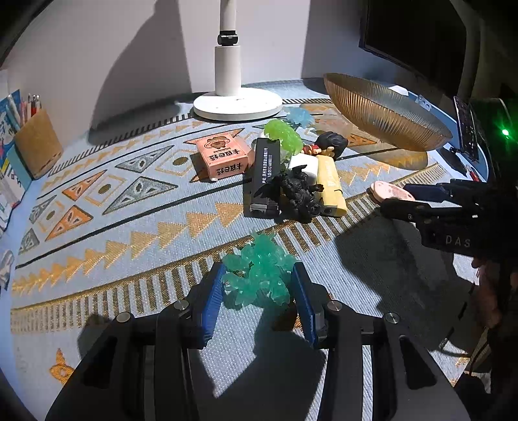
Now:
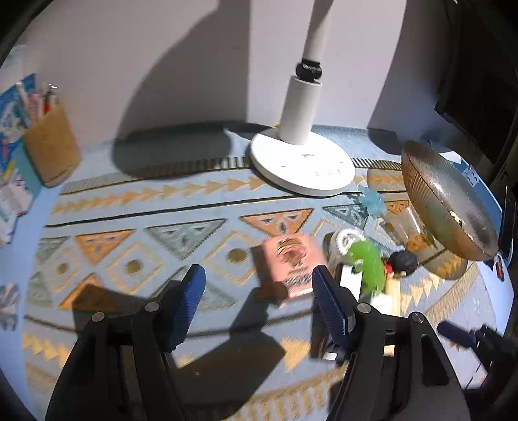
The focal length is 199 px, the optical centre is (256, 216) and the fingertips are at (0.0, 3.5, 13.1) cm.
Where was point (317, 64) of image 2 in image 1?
[232, 32]
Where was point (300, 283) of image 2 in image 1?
[223, 156]
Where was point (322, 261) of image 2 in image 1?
[248, 149]
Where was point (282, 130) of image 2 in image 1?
[217, 89]
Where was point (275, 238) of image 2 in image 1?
[205, 138]
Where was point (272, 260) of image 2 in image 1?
[201, 149]
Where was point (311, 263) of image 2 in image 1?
[233, 146]
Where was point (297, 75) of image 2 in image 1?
[219, 45]
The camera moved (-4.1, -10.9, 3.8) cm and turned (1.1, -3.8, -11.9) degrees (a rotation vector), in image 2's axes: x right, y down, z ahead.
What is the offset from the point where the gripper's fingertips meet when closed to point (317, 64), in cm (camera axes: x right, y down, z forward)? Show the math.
Same point in image 1: (232, 32)
Lens distortion: too large to triangulate
Depth by eye ~ 19.6 cm
Right of the camera ~ 7.9 cm
Down from the camera ~ -19.9 cm
From the fingertips = (right, down, depth) - fingertips = (7.9, -19.9, 19.6) - (0.0, 3.5, 13.1) = (7.9, -23.4, 6.5) cm
Between the fingers? no
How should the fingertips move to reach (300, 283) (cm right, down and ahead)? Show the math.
Same point in image 1: (223, 156)
Lens distortion: small
With the camera's turn undone = (223, 156) rotated by (-1.1, 3.8, 11.9) degrees = (249, 156)
Parallax in y = 156 - 283 = -127 px
Pixels from centre = 156 - 216 = -60 px
Depth = (focal length * move down - pixels from centre * move ahead) / parallax = (199 * (-10.9) - (-60) * 3.8) / (-127) = (-2169.1 - (-228)) / (-127) = -1941.1 / (-127) = 15.3 cm
Right of the camera ~ 3.6 cm
Down from the camera ~ 5.5 cm
From the fingertips = (right, down, depth) - fingertips = (3.6, 5.5, 15.3) - (0.0, 3.5, 13.1) = (3.6, 2.0, 2.2) cm
Between the fingers? no
